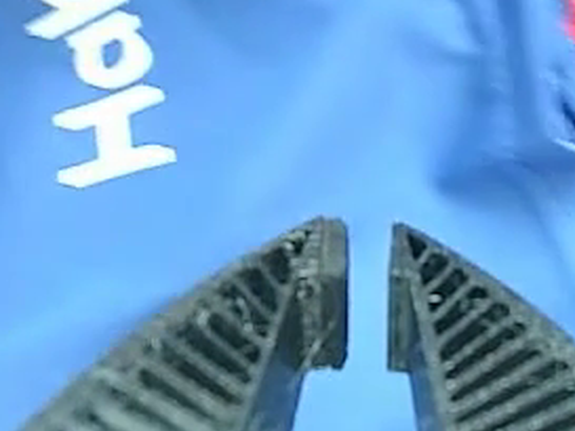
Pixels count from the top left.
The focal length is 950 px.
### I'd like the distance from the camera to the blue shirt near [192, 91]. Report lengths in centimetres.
It's 19.2 cm away.

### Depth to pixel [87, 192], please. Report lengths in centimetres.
Around 19.3 cm.

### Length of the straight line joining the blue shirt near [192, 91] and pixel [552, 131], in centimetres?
It's about 7.2 cm.

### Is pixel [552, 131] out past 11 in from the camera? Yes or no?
No.

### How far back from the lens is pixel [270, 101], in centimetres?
Depth: 18.8 cm.

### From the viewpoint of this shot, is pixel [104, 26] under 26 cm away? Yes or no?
Yes.

